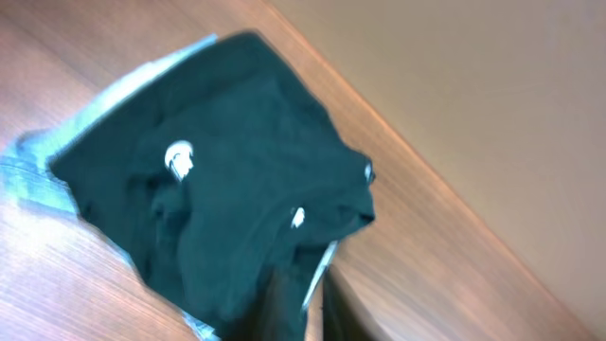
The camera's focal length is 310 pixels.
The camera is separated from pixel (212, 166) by 26 centimeters.
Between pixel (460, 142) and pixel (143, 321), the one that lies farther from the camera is pixel (460, 142).
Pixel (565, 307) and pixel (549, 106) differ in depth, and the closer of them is pixel (549, 106).
